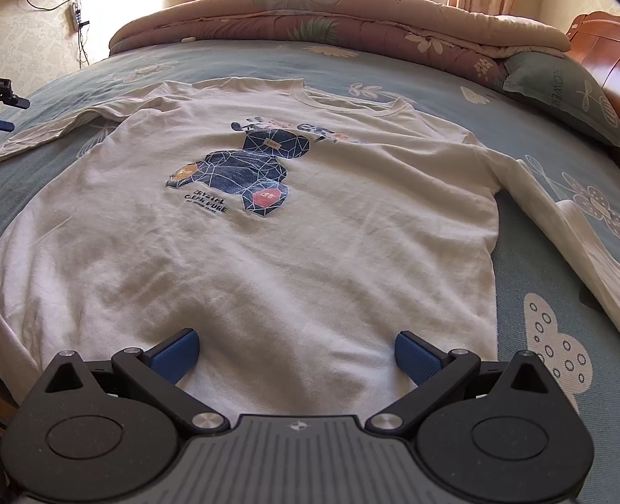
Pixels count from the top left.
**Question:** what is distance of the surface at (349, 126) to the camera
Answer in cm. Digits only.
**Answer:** 31.6

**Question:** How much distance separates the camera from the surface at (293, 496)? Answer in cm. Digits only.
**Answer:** 3.7

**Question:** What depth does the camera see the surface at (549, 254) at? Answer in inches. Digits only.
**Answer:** 8.2

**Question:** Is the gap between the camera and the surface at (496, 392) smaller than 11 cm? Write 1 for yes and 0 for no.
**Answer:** 1

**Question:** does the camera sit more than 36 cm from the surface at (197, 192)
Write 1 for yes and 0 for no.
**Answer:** 0

